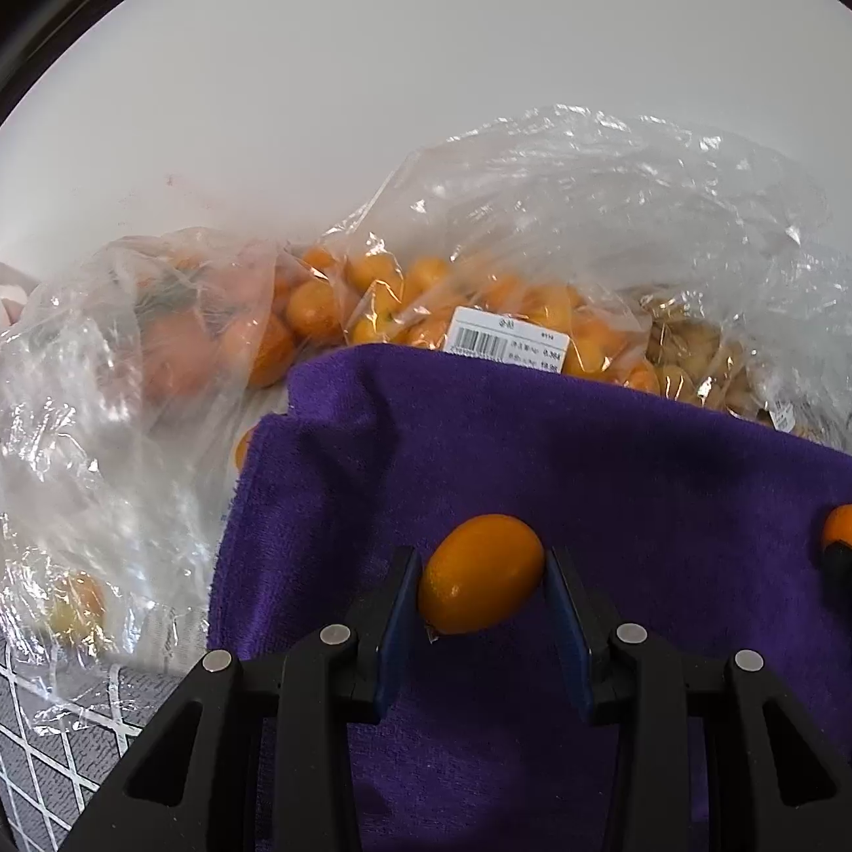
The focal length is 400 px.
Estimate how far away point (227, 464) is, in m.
0.143
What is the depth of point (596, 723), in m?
0.065
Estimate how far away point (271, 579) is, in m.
0.104
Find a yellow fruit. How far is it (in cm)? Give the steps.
Pixel: (486, 569)
Opposite edges: (436, 629), (523, 523)
Apparent span = sqrt((523 - 436)^2 + (629 - 523)^2) = 137 px
Actual span ≈ 4.0 cm
Depth = focal length * actual span / apparent span = 400 * 4.0 / 137 = 11.7 cm
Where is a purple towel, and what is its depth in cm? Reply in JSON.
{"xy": [690, 513], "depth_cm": 17.4}
